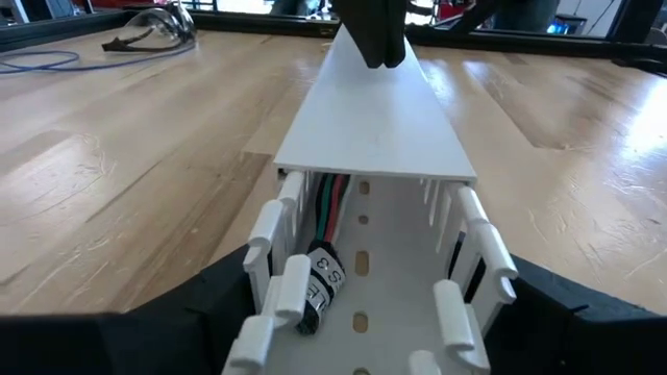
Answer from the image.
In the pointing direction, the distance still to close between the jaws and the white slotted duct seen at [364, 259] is 12 millimetres.
